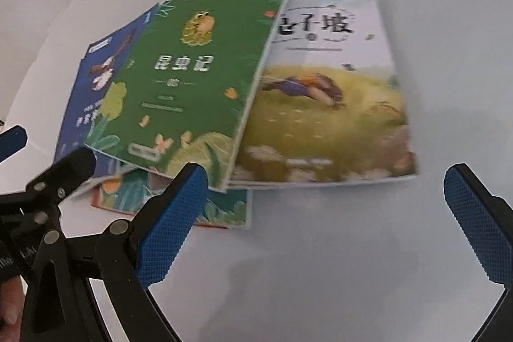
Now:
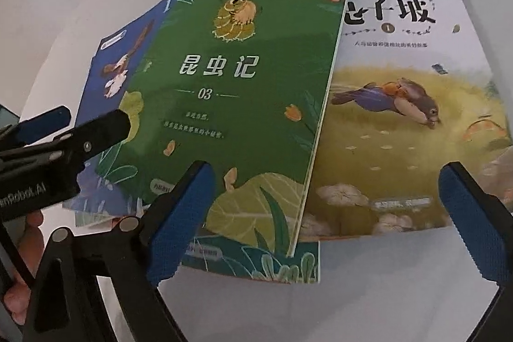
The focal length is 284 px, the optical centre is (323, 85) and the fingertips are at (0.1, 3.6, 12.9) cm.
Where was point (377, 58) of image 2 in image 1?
[300, 59]
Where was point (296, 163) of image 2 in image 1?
[230, 126]
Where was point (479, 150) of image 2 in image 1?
[376, 126]
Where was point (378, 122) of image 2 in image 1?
[294, 103]
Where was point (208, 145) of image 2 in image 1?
[172, 117]
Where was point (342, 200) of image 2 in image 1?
[263, 156]
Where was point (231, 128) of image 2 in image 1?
[189, 105]
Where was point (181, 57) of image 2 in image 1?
[157, 56]
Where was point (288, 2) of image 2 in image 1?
[236, 17]
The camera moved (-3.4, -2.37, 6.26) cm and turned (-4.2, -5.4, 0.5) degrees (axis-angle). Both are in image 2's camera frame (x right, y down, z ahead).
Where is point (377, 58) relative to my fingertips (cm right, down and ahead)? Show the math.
Match in image 1: (300, 59)
Lens distortion: small
With the camera's turn undone = (300, 59) rotated by (4.2, 5.4, -0.5) degrees = (326, 38)
Parallax in x = 326 − 377 = -51 px
Pixels from centre = 326 − 323 = 3 px
Depth = (focal length × move right − pixels from centre × move ahead) ÷ parallax = (284 × (-3.4) − 3 × 6.26) ÷ (-51) = (-965.6 − 18.78) ÷ (-51) = -984.38 ÷ (-51) = 19.3 cm
Right of the camera = (x − centre x) × depth ÷ focal length = (377 − 323) × 19.3 ÷ 284 = 3.7 cm
Down from the camera = (y − centre y) × depth ÷ focal length = (58 − 85) × 19.3 ÷ 284 = -1.8 cm
From the fingertips = (right, down, depth) − fingertips = (3.7, -1.8, 19.3) − (0.1, 3.6, 12.9) = (3.6, -5.4, 6.4) cm
Between the fingers? no
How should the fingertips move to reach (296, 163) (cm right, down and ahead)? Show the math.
Match in image 1: (230, 126)
Lens distortion: small
With the camera's turn undone = (230, 126) rotated by (4.2, 5.4, -0.5) degrees = (260, 105)
Parallax in y = 105 − 163 = -58 px
Pixels from centre = 105 − 85 = 20 px
Depth = (focal length × move down − pixels from centre × move ahead) ÷ parallax = (284 × (-2.37) − 20 × 6.26) ÷ (-58) = (-673.08 − 125.2) ÷ (-58) = -798.28 ÷ (-58) = 13.8 cm
Right of the camera = (x − centre x) × depth ÷ focal length = (296 − 323) × 13.8 ÷ 284 = -1.3 cm
Down from the camera = (y − centre y) × depth ÷ focal length = (163 − 85) × 13.8 ÷ 284 = 3.8 cm
From the fingertips = (right, down, depth) − fingertips = (-1.3, 3.8, 13.8) − (0.1, 3.6, 12.9) = (-1.4, 0.2, 0.9) cm
Between the fingers? maybe
